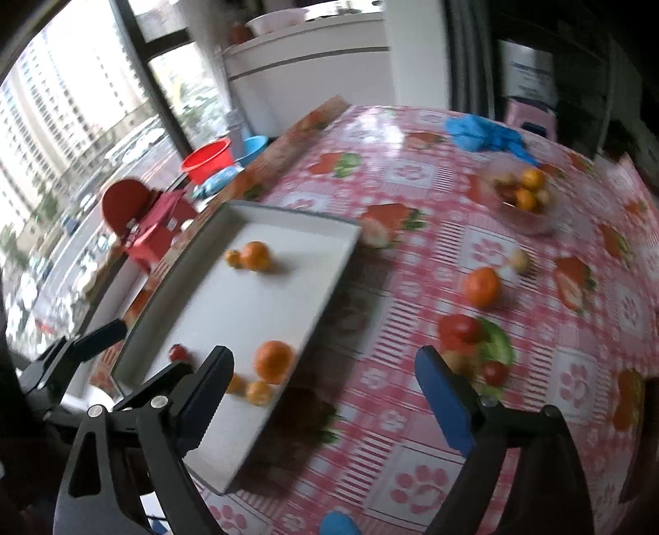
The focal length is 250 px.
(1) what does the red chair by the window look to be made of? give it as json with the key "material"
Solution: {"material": "plastic"}
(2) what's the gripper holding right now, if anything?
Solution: nothing
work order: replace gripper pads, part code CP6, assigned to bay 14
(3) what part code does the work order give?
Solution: the work order gives part code CP6.
(4) Camera distance of the pink checked cloth at (416, 478)? Roughly is fine. Use a full sentence.
Solution: From the viewpoint of this photo, the pink checked cloth at (416, 478) is 6 inches away.
(5) How much distance separates the camera from the smaller red tomato at (495, 373)? Roughly is fine. Use a full sentence.
Solution: From the viewpoint of this photo, the smaller red tomato at (495, 373) is 6 inches away.
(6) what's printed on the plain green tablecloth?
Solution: the tablecloth isn't plain green, it's pink and white checked with strawberries and flowers printed on it.
